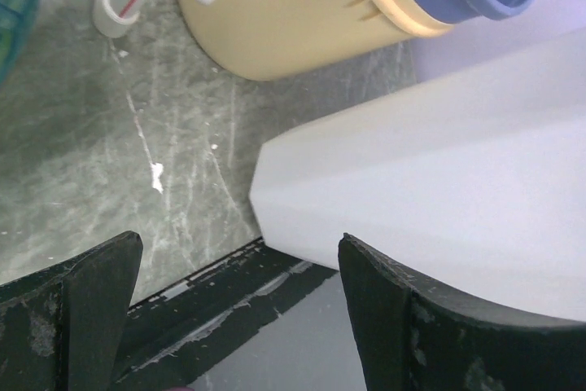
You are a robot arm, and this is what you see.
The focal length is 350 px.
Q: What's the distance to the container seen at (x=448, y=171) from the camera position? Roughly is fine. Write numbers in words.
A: Twenty-three centimetres.
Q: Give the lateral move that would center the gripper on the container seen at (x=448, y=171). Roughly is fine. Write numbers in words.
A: Right: thirteen centimetres.
